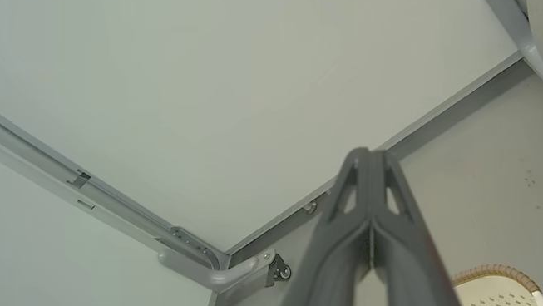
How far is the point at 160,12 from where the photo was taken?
85.4 centimetres

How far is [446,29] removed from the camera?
75.8 centimetres

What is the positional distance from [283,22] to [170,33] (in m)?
0.23

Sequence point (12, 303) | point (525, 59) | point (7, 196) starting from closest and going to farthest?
point (525, 59) → point (12, 303) → point (7, 196)

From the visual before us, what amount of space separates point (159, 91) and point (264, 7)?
0.32 m

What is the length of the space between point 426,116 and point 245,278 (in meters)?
0.62

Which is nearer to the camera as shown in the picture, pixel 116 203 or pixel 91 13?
pixel 91 13

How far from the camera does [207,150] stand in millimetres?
1039

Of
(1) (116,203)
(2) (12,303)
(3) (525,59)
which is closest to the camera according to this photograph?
(3) (525,59)

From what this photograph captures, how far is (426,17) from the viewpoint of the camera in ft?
2.47

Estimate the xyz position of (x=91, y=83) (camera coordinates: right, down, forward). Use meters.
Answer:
(-0.383, -0.153, 0.980)

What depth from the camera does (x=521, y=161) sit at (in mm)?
681

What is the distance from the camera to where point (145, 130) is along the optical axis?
3.389ft

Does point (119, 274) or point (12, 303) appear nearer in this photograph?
point (12, 303)

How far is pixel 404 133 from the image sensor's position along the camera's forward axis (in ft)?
2.99

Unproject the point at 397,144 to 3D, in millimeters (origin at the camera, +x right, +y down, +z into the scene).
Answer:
(330, -25, 1022)

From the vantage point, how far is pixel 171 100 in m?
0.97

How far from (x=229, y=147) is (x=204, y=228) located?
0.995 ft

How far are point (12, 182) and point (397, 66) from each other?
84.7 centimetres

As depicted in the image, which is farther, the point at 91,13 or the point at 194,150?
the point at 194,150

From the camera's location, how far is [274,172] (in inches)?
41.07

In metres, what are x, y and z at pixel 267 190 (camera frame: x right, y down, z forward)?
(-0.006, 0.098, 1.084)

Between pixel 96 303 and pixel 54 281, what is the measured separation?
93 millimetres
